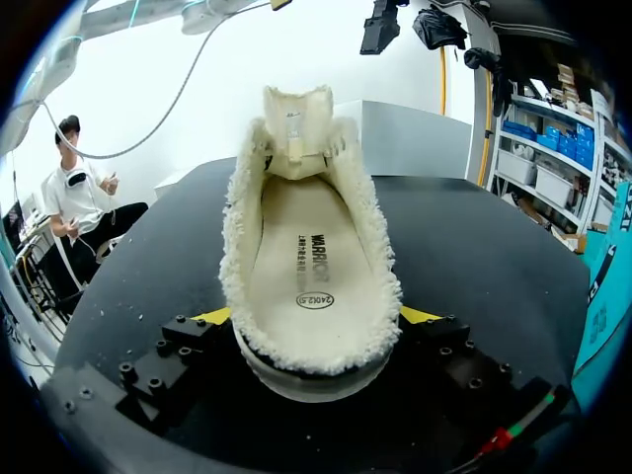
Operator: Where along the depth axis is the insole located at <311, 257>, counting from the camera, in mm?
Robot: 125 mm
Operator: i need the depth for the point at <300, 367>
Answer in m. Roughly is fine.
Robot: 0.06 m
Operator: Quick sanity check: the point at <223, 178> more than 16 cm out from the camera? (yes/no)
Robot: yes
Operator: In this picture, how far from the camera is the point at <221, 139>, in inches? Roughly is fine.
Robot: 48 in
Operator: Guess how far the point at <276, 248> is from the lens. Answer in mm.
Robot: 130 mm
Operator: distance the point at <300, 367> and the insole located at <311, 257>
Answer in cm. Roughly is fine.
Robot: 7 cm
